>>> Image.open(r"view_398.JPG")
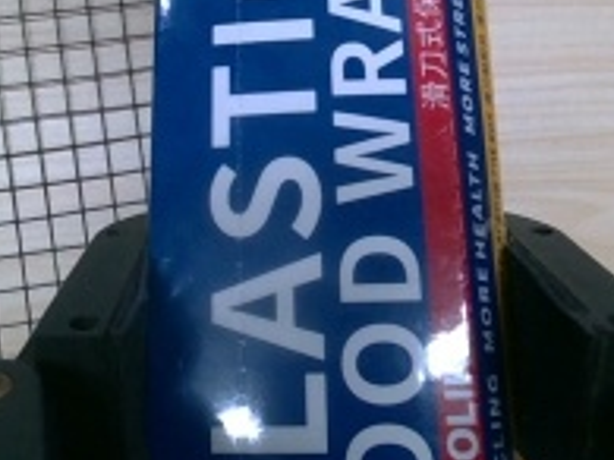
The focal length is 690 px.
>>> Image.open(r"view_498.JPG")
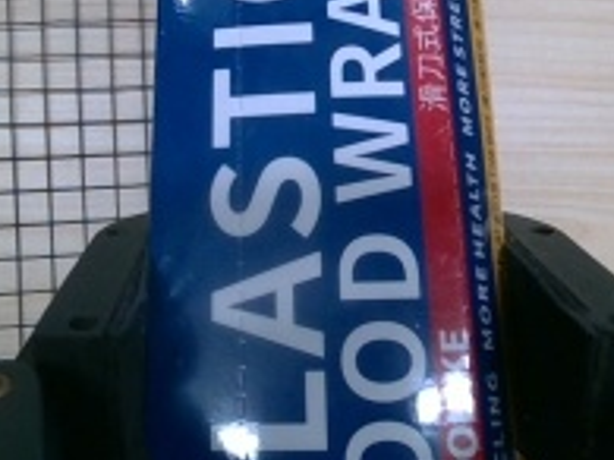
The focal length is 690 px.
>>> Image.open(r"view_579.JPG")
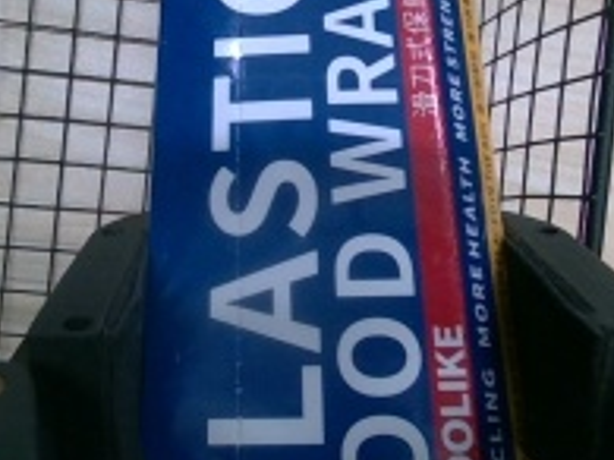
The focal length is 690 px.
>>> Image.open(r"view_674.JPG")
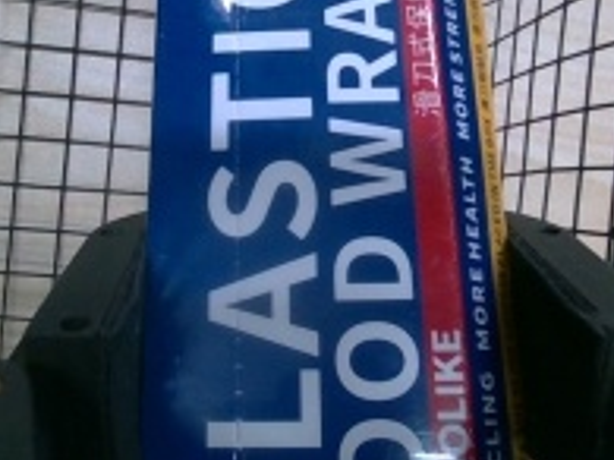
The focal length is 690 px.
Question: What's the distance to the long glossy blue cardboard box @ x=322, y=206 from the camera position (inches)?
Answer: 3.2 in

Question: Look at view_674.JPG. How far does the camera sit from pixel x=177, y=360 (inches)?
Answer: 3.0 in

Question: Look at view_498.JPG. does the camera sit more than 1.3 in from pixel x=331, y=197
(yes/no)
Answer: yes

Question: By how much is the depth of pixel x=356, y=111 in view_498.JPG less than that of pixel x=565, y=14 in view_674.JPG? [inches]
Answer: 4.9 in

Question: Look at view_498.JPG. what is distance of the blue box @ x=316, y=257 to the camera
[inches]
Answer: 3.1 in

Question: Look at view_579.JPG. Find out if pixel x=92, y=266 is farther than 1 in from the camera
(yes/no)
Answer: yes

